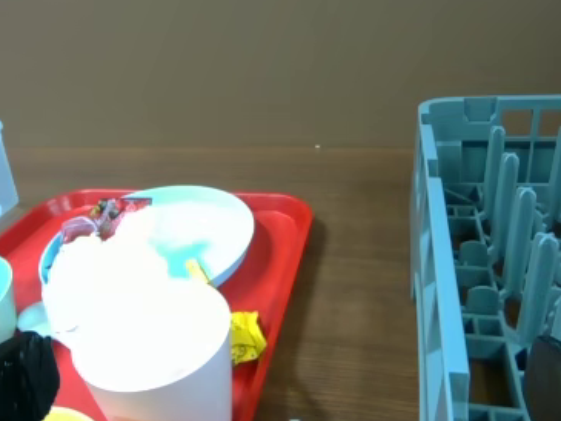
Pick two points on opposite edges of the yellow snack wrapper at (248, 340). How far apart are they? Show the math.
Physical size ≈ 3.2 cm
Edges: (248, 312), (248, 360)
Size in the image = 360 - 312 = 48 px
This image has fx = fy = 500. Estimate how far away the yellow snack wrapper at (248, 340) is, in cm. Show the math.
Depth = focal length · physical size / size in the image = 500 · 3.2 / 48 = 33.3 cm
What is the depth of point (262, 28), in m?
0.59
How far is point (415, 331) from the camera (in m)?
0.34
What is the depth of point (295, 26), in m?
0.58
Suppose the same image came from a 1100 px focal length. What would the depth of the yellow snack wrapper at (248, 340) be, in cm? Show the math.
Depth = focal length · physical size / size in the image = 1100 · 3.2 / 48 = 73.3 cm
